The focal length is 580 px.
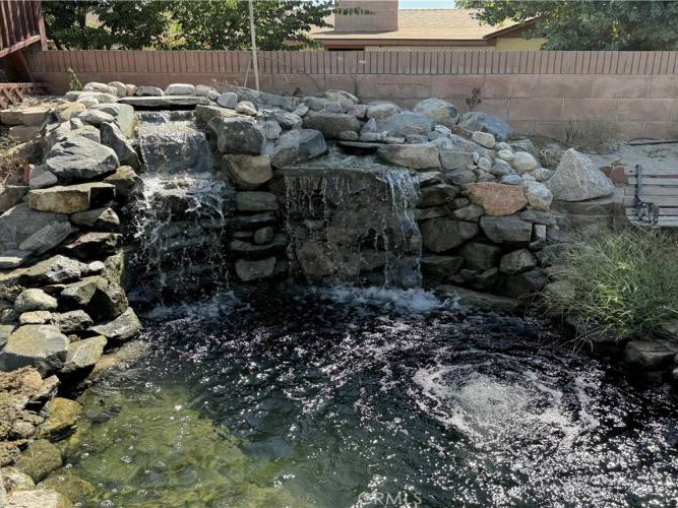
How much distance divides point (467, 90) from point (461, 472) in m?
5.27

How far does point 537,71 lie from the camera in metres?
7.01

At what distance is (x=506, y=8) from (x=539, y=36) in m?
1.78

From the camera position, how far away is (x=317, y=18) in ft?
31.5

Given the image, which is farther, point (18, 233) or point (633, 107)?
point (633, 107)

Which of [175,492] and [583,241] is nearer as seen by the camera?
[175,492]

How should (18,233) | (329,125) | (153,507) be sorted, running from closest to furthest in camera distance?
(153,507) → (18,233) → (329,125)

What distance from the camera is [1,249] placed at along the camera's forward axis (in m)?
4.84

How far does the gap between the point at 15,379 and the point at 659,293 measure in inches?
177

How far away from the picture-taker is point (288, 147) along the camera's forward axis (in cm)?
581

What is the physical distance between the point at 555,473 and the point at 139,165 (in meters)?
4.60

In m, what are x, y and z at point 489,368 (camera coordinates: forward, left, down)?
(4.21, -1.11, 0.84)

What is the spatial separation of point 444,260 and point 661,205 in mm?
2229

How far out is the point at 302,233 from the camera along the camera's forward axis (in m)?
5.82

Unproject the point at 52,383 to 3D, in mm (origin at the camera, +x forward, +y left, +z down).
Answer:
(3595, 1746, 790)

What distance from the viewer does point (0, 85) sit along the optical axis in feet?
21.3

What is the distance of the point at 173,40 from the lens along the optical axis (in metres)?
9.22

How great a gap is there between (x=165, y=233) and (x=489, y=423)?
3.42 m

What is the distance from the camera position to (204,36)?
918 cm

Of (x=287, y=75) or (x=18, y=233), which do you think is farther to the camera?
(x=287, y=75)

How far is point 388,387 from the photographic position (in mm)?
3956

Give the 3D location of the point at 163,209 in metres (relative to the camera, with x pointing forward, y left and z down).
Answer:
(5.44, 1.63, -0.41)

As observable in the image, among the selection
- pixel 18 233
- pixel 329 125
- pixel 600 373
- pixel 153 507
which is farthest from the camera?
pixel 329 125
